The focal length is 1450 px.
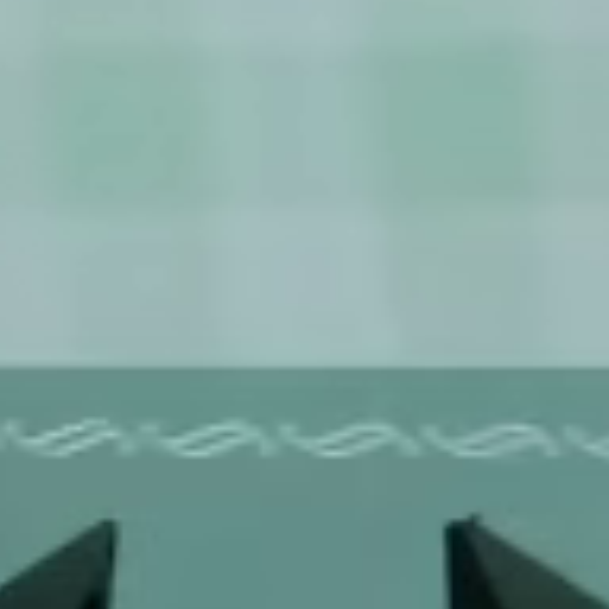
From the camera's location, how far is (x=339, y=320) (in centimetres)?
36.0

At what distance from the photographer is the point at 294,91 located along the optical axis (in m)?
0.356

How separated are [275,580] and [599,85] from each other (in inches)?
5.76

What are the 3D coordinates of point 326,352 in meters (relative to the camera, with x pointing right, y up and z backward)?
(0.005, -0.012, -0.360)

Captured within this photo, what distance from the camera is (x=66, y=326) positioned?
1.182 feet

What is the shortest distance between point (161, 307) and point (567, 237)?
0.101m

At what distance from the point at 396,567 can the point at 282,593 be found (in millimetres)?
29

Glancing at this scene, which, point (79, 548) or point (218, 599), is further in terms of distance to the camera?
point (218, 599)

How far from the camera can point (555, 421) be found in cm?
36.1

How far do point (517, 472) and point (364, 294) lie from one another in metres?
0.058

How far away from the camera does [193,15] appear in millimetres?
356

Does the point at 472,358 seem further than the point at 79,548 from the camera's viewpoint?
Yes

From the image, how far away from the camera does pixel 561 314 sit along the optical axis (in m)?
0.359

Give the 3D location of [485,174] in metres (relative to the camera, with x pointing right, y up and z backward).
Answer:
(0.044, 0.032, -0.356)

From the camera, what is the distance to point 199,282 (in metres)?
0.359

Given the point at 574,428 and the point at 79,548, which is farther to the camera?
the point at 574,428

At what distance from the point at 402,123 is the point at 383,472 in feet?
0.284

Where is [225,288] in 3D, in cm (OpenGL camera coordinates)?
(-2.0, 0.4, -35.9)

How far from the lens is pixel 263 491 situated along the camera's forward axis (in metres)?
0.364

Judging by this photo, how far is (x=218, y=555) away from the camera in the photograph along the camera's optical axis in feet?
1.203
